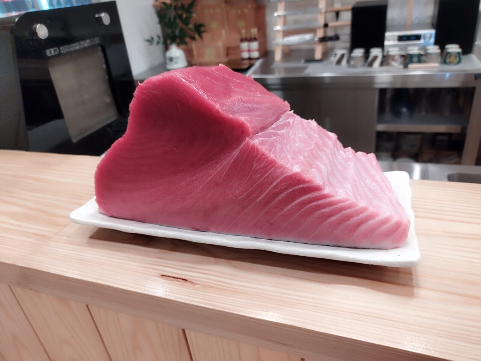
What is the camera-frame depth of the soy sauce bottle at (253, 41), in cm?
216.7
